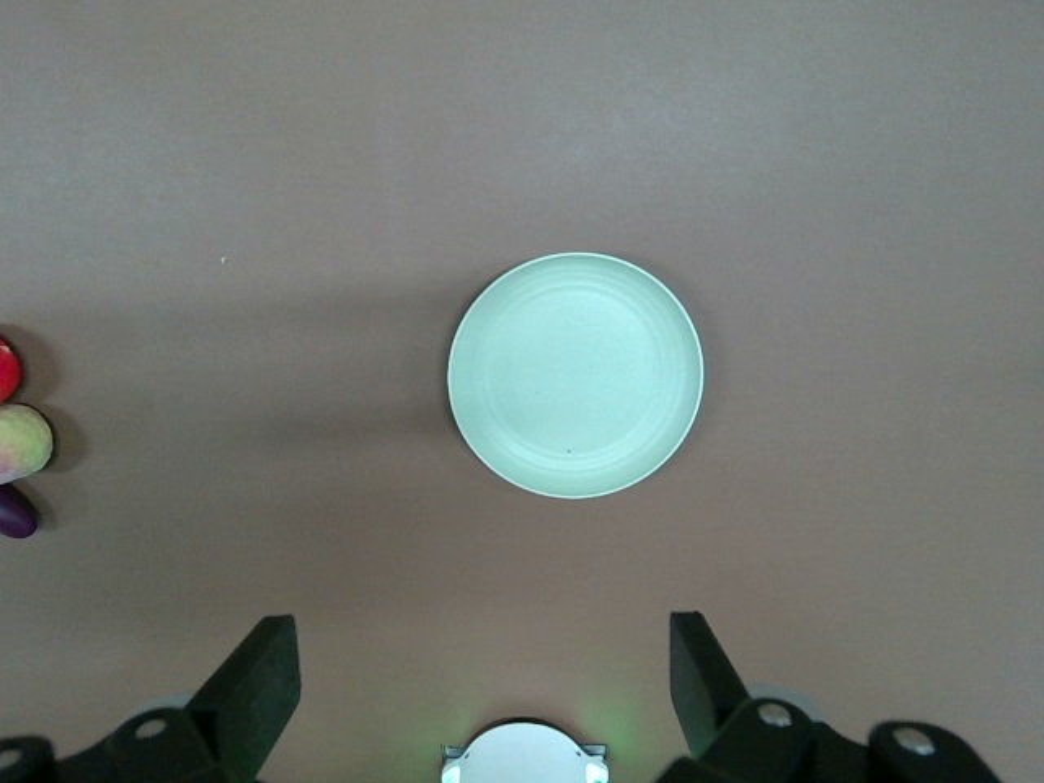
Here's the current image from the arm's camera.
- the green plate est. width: 22.7 cm.
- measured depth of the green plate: 57.5 cm.
